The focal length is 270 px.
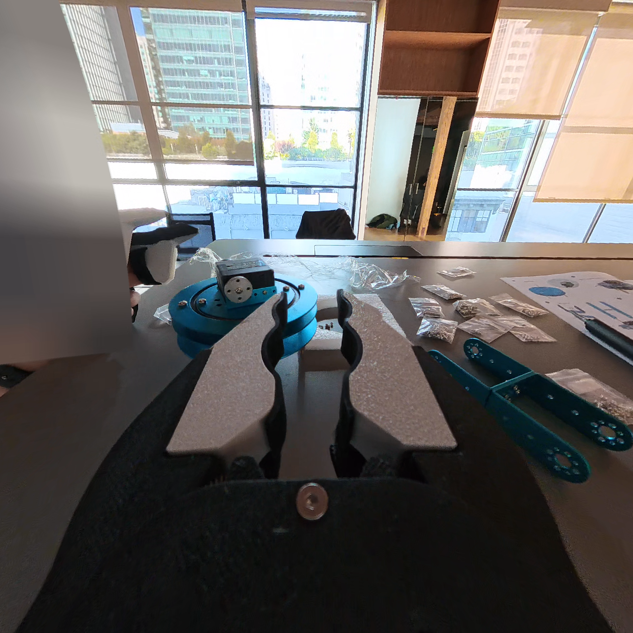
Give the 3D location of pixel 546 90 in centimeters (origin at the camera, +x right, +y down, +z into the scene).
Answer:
(243.7, -239.5, 281.9)

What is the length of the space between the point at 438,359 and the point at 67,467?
28.8 cm

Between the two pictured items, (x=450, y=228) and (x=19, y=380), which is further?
(x=450, y=228)

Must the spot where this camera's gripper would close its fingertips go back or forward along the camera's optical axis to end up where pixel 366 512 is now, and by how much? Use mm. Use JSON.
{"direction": "back", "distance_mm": 105}

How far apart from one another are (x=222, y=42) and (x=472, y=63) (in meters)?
2.482

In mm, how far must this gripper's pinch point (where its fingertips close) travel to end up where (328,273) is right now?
360

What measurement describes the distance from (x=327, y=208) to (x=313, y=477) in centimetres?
369.6

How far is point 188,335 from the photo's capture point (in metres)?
0.186

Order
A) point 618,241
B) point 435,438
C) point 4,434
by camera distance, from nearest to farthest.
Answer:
point 435,438
point 4,434
point 618,241

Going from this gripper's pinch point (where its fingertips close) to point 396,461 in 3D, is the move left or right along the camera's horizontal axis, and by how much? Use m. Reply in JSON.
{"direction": "right", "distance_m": 0.021}

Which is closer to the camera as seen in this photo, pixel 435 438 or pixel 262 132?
pixel 435 438

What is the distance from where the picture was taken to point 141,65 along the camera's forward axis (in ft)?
9.056

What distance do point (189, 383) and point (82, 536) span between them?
38 mm

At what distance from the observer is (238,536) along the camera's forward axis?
4.6 centimetres

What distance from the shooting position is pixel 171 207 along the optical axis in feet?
11.258

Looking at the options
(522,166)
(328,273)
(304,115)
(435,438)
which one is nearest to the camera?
(435,438)

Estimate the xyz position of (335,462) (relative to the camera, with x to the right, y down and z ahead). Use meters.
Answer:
(0.012, 0.097, 0.176)

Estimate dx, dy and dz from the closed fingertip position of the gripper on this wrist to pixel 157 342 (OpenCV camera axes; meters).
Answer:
(-0.176, 0.042, 0.143)

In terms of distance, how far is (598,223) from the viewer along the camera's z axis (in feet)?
12.133

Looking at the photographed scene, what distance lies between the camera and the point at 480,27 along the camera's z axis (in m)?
2.413

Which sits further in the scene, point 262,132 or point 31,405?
point 262,132

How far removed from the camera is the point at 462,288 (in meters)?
0.448

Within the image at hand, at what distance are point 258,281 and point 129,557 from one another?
176 millimetres

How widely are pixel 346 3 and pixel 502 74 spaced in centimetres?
172.5

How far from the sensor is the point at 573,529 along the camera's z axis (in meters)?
0.145

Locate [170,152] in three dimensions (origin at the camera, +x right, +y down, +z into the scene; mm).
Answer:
(-1720, -1942, 3138)

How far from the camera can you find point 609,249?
713mm
